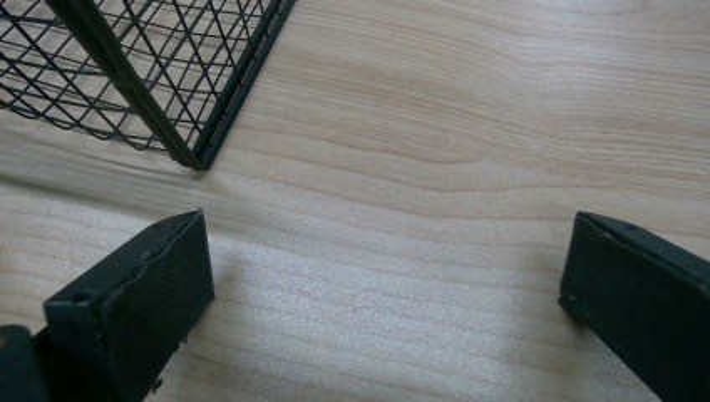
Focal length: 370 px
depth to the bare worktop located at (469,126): 12.0 cm
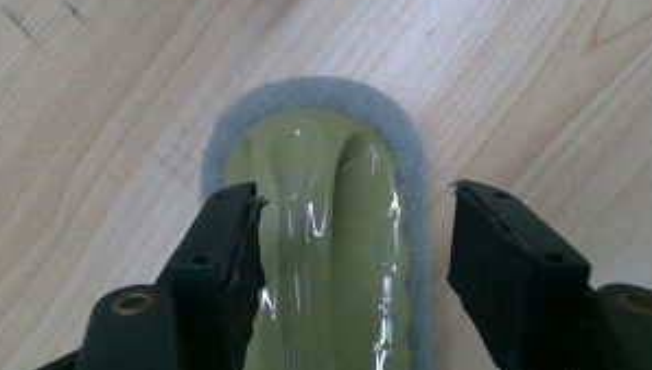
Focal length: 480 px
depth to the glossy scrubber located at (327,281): 12.6 cm
